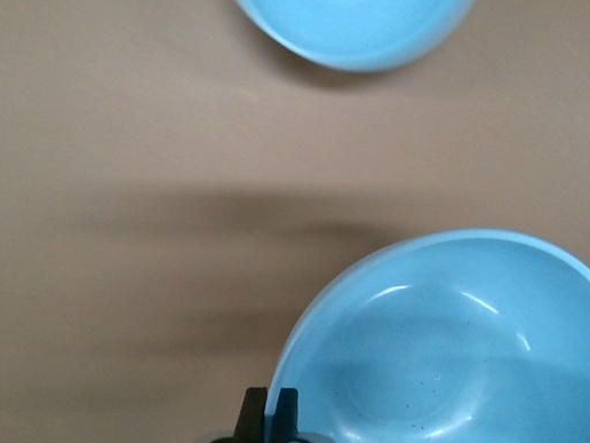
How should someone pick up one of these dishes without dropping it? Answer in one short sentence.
Grip it firmly by the rim and keep it level as you lift.
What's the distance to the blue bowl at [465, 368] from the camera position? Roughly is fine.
around 174 mm
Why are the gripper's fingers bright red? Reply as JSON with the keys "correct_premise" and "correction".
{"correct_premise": false, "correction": "The gripper's fingers are black, not bright red."}
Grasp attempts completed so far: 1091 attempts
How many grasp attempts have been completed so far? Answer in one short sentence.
So far, 1091 grasp attempts have been completed.
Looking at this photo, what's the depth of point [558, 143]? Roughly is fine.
around 307 mm
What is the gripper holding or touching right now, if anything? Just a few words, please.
The rim of a bowl
